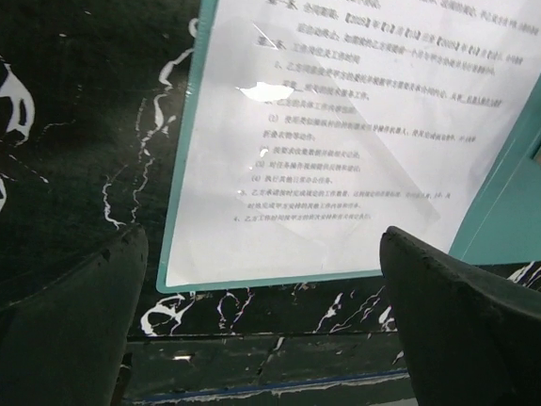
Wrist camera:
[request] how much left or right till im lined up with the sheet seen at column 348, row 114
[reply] The side-to-side move that centers the gripper on the sheet seen at column 348, row 114 is 4.5 cm right.
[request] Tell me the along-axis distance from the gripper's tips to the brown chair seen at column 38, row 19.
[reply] I can't find the brown chair in this picture.
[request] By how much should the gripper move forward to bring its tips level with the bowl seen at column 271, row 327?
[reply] I can't tell, because I don't see any bowl.
